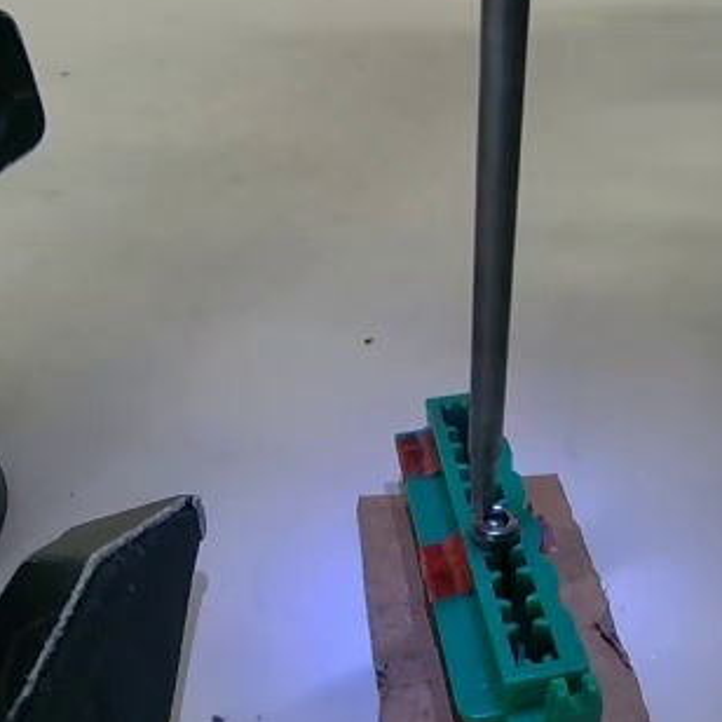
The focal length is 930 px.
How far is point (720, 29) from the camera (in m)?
0.265
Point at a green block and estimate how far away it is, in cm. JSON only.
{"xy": [521, 676], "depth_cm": 8.4}
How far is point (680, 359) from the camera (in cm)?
14.5
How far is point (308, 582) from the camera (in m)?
0.112
